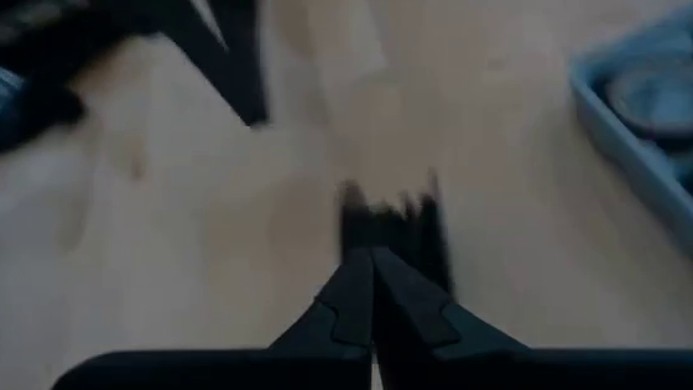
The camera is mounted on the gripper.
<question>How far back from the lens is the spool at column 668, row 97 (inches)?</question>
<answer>approximately 6.7 inches</answer>
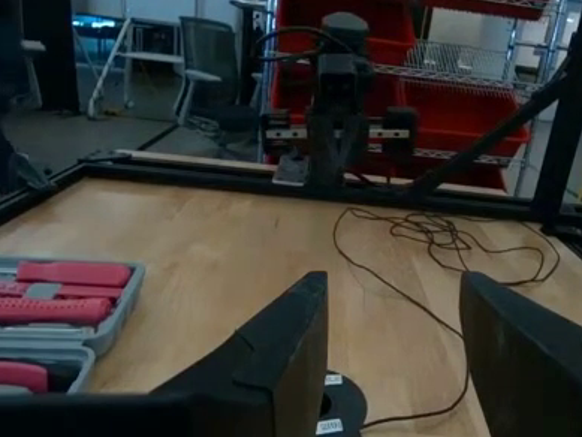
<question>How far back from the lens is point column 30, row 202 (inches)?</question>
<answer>approximately 25.6 inches</answer>
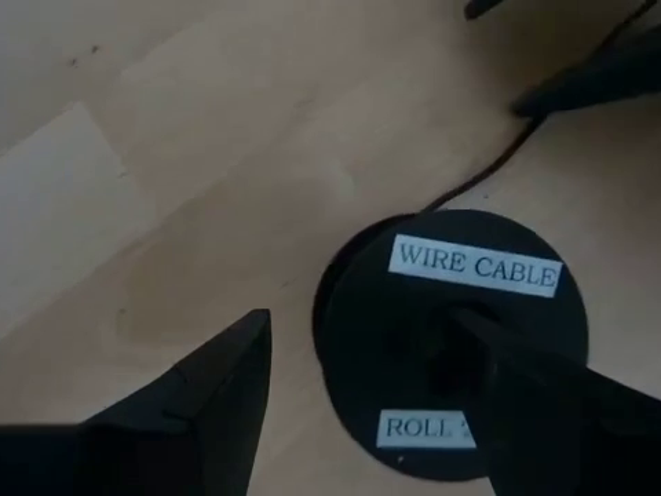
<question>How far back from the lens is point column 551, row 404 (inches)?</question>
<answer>approximately 2.6 inches</answer>
